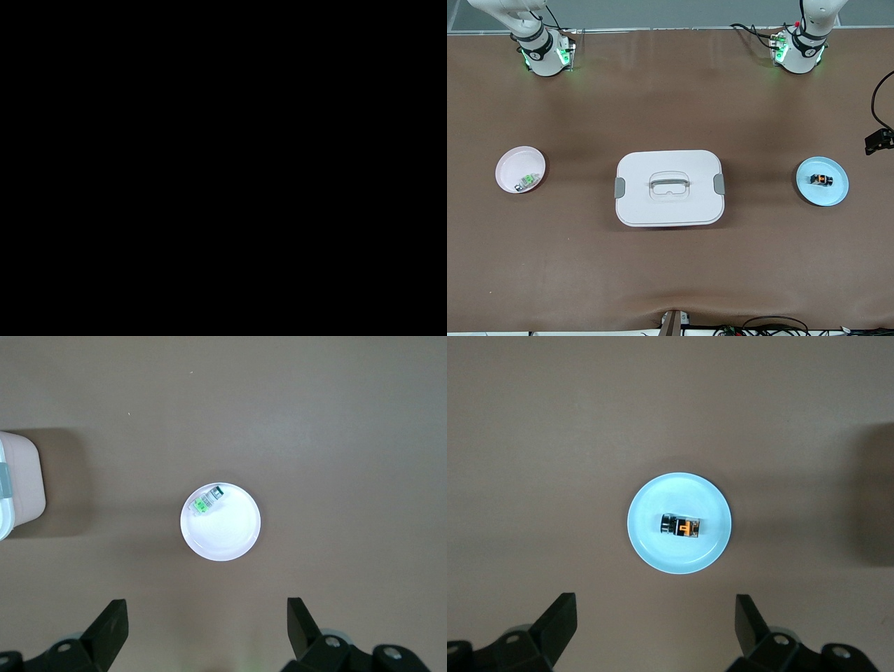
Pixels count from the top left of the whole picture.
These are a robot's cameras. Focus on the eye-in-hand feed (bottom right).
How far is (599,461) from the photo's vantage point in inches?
19.35

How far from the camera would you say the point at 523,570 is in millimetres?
535

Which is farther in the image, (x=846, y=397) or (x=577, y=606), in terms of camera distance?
(x=577, y=606)

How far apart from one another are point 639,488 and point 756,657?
423mm

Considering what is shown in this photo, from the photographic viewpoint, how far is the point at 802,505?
1.591 feet

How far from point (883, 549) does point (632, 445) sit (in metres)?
0.493

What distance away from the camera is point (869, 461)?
1.527 feet

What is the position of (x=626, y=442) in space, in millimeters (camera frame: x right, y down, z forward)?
(-83, -115, 484)

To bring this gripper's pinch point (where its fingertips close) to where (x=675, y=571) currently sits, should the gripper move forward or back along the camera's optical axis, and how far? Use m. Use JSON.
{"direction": "forward", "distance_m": 0.336}

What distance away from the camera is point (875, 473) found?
1.537ft

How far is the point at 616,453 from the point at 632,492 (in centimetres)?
7.6

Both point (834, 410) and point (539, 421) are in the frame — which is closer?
point (834, 410)

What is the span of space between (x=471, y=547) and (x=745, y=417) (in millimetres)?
579

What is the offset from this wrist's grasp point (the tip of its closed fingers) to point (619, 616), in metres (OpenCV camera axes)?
(-0.096, 0.156, 0.376)

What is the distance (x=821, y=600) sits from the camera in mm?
512

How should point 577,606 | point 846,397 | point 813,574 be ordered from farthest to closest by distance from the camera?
point 577,606, point 813,574, point 846,397

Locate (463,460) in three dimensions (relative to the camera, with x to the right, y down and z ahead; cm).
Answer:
(-39.4, -8.8, 50.4)

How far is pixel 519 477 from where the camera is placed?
0.504m

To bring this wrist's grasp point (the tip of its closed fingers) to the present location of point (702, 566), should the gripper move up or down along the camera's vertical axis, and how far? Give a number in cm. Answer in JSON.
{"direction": "down", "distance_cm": 4.6}

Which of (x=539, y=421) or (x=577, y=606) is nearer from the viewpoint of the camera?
(x=539, y=421)

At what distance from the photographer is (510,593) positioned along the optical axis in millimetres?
544

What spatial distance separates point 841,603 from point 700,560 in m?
0.283

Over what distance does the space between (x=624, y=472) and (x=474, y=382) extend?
30.9 cm

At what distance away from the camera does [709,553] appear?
501 millimetres

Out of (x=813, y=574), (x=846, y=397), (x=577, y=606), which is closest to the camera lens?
(x=846, y=397)

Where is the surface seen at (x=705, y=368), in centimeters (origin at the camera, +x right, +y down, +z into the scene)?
(5.5, -23.4, 45.6)

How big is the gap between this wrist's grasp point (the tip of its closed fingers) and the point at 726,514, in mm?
338
